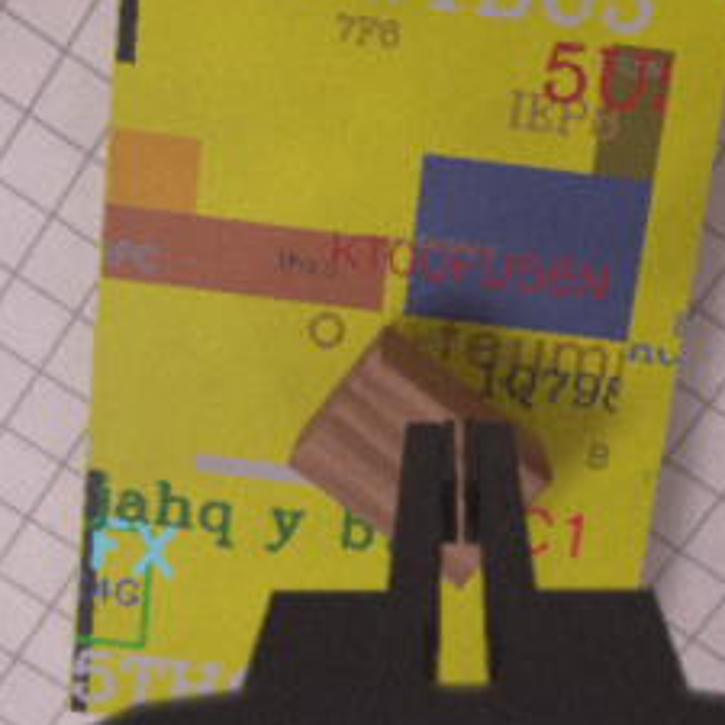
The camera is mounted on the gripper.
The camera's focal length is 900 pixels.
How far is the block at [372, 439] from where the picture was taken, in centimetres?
18cm
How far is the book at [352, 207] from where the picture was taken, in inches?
7in
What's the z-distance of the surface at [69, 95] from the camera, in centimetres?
20cm
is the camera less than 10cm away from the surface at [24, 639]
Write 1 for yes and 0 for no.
0
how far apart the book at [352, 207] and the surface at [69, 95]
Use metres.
0.07m
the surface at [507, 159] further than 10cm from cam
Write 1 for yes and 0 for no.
1
